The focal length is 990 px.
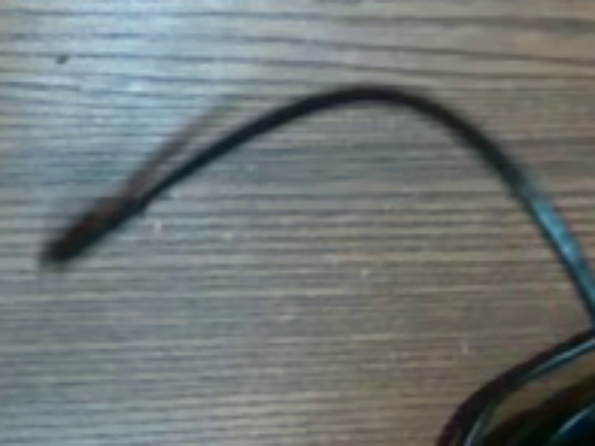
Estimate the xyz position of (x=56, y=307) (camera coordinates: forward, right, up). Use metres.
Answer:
(0.263, -0.066, -0.023)

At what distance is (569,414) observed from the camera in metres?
0.30

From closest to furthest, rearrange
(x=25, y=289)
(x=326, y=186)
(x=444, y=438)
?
1. (x=25, y=289)
2. (x=326, y=186)
3. (x=444, y=438)

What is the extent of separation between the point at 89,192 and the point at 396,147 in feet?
0.29

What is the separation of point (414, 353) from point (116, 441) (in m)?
0.09

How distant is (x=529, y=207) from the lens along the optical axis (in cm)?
30.2

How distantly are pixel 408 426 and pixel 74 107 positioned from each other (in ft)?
0.44

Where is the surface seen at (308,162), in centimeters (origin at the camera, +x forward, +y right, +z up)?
(27.9, 0.2, 1.7)

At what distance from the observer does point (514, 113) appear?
29.6 cm

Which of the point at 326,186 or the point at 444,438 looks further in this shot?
the point at 444,438

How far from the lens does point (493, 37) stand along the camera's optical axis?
291mm

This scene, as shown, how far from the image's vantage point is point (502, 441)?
0.31 m

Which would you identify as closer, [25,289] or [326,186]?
[25,289]

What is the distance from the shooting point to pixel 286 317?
0.28 meters

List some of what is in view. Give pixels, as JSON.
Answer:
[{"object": "cables", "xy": [356, 101]}]

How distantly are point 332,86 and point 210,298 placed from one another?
0.222 ft

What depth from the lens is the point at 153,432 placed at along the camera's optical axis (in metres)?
0.28

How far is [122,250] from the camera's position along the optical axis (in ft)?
0.88
